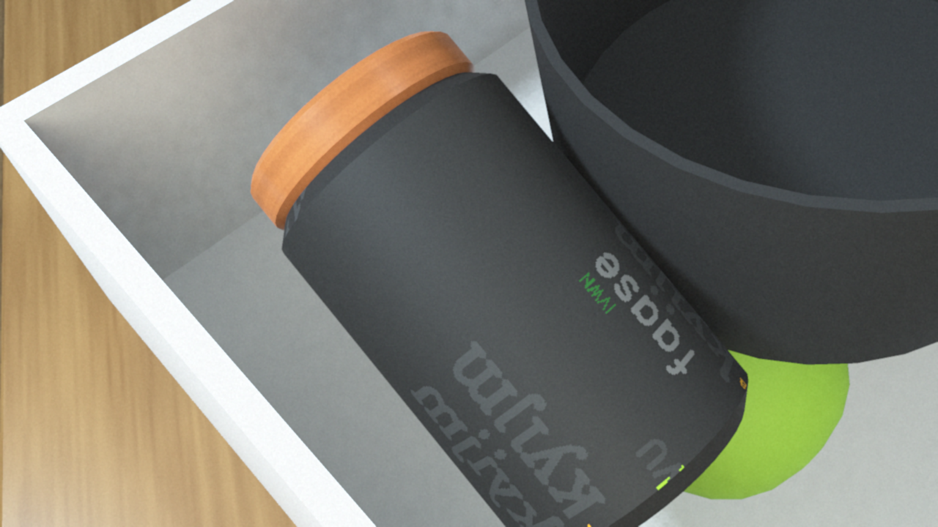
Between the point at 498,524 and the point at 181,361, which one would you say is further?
the point at 498,524

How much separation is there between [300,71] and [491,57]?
12.8 centimetres

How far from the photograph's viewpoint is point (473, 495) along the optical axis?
1.084 feet

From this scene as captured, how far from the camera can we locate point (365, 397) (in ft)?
1.15

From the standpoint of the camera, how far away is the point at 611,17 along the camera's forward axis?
12.71 inches

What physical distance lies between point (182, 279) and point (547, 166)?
21.0 centimetres

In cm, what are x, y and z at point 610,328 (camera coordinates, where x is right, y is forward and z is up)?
(3.5, 21.1, -1.6)

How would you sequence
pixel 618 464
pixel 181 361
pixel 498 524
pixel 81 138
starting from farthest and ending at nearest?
pixel 498 524 → pixel 81 138 → pixel 181 361 → pixel 618 464

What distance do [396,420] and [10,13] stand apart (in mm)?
308

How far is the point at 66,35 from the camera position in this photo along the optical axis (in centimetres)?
44.8

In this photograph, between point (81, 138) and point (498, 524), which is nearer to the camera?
point (81, 138)

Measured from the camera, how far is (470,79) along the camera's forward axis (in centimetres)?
22.5

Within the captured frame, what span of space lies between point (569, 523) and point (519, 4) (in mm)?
292

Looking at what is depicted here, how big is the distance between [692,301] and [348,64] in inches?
7.38

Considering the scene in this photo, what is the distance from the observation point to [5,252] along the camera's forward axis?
1.254ft

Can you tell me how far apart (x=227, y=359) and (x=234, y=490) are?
0.12 metres

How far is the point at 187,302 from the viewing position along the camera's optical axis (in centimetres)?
36.8

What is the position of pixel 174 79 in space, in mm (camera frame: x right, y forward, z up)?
(-103, 301, 64)

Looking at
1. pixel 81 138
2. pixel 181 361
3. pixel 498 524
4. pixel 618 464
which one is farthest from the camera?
pixel 498 524

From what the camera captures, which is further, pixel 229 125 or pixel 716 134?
pixel 229 125

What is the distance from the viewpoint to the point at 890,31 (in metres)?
0.31

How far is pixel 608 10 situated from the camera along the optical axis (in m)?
0.32

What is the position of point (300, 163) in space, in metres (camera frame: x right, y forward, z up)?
(-0.043, 0.220, 0.025)
